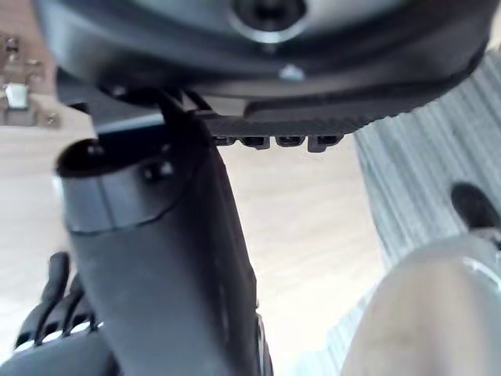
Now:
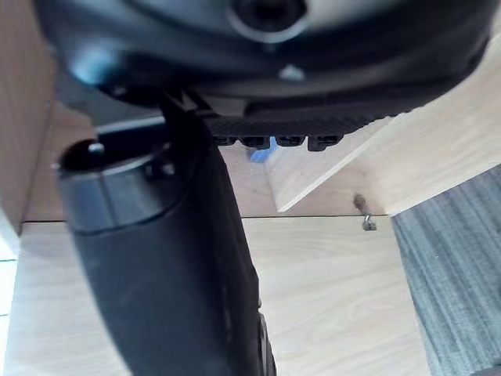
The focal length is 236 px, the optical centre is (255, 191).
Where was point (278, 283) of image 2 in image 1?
[239, 186]
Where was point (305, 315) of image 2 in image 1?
[270, 218]
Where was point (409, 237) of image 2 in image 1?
[368, 150]
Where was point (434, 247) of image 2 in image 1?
[391, 156]
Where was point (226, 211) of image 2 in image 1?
on the gripper
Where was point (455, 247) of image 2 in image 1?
[411, 153]
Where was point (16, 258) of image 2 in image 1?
out of view
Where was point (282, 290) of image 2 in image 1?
[244, 193]
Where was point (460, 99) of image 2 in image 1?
out of view
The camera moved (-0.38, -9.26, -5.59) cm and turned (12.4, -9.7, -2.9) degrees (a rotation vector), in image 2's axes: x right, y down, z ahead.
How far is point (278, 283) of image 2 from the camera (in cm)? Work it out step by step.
Same point in image 1: (239, 186)
Lens distortion: small
Corrected for the turn = (239, 186) rotated by (-12.4, 9.7, 2.9) degrees = (278, 238)
Shift in y = 238 − 283 = -45 px
Pixels from centre = 238 − 191 = 47 px
Depth = (focal length × move down − pixels from centre × move ahead) ÷ shift = (236 × (-9.26) − 47 × (-5.59)) ÷ (-45) = (-2185.36 − (-262.73)) ÷ (-45) = -1922.63 ÷ (-45) = 42.7 cm
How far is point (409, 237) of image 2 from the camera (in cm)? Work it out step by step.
Same point in image 1: (368, 150)
Lens distortion: small
Corrected for the turn = (368, 150) rotated by (-12.4, 9.7, 2.9) degrees = (421, 207)
Shift in y = 207 − 237 = -30 px
Pixels from centre = 207 − 191 = 16 px
Depth = (focal length × move down − pixels from centre × move ahead) ÷ shift = (236 × (-9.26) − 16 × (-5.59)) ÷ (-30) = (-2185.36 − (-89.44)) ÷ (-30) = -2095.92 ÷ (-30) = 69.9 cm
